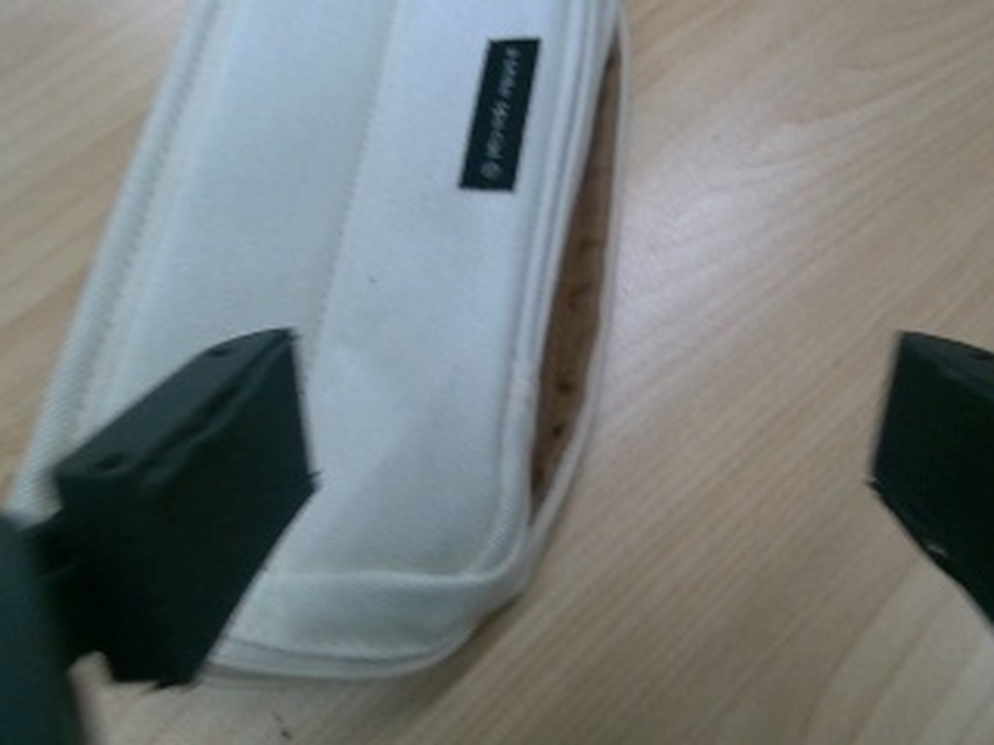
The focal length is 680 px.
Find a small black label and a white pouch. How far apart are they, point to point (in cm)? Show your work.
Small black label: at (510, 54), depth ≈ 20.4 cm
White pouch: at (346, 209), depth ≈ 18.9 cm
Gap in the image plane ≈ 6.8 cm
Depth gap = 20.4 − 18.9 = 1.5 cm
Distance = √(gap in the image plane² + depth gap²) = √(6.8² + 1.5²) = 7.0 cm
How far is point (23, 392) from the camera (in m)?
0.173
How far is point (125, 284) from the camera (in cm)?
18.1
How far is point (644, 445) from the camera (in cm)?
17.2
